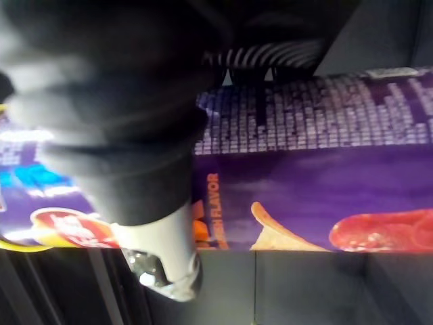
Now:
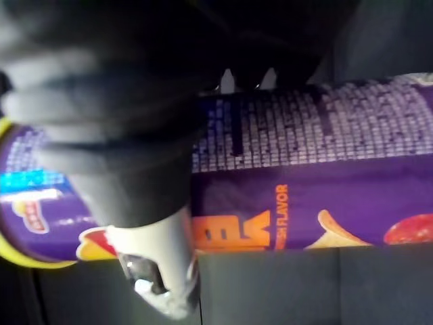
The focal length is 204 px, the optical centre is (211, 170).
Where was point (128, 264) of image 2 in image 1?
on the gripper
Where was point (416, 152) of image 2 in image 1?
moved
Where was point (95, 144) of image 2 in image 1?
on the gripper
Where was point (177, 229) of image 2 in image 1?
on the gripper
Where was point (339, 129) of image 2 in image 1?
moved
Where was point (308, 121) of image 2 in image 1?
moved
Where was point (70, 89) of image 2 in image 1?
on the gripper
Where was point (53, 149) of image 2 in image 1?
on the gripper
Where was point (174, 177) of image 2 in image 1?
on the gripper
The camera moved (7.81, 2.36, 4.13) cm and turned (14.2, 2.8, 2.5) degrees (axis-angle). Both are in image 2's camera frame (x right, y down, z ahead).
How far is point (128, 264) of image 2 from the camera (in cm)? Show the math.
In image 1: it moves with the camera, so can't triangulate
Depth: about 7.0 cm
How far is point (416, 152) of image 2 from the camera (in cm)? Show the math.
In image 1: it moved, so can't triangulate
Depth: about 6.5 cm
